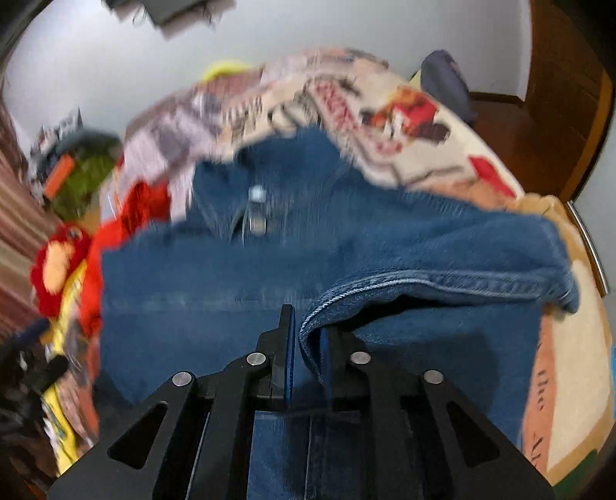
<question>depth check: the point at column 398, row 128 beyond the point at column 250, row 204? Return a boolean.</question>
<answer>True</answer>
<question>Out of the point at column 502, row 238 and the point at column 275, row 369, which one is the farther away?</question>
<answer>The point at column 502, row 238.</answer>
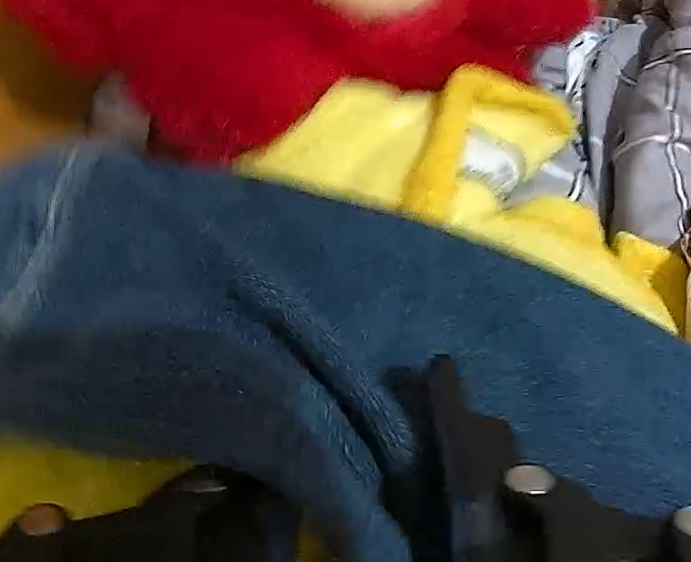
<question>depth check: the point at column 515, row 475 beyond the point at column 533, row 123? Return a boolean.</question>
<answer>False</answer>
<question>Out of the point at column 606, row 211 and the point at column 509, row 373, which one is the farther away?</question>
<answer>The point at column 606, row 211.</answer>
